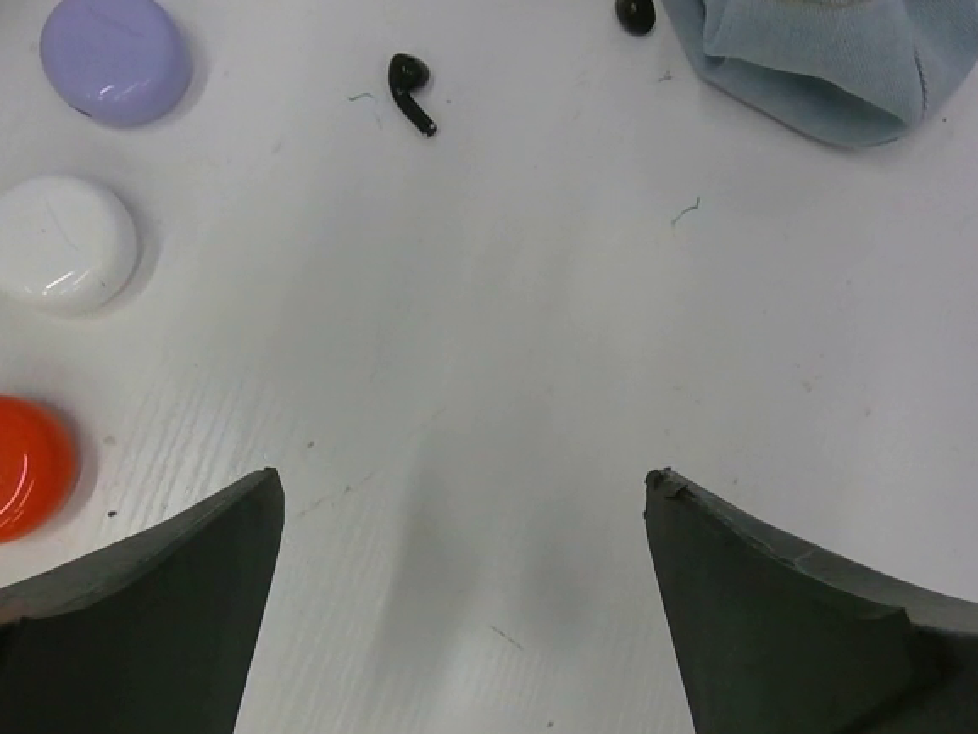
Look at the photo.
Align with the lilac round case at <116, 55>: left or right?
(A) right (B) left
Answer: B
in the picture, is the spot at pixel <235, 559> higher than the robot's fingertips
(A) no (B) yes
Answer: A
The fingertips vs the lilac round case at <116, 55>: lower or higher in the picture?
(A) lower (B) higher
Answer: A
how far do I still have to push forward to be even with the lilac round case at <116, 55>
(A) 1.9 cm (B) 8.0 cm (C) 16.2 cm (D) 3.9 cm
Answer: C
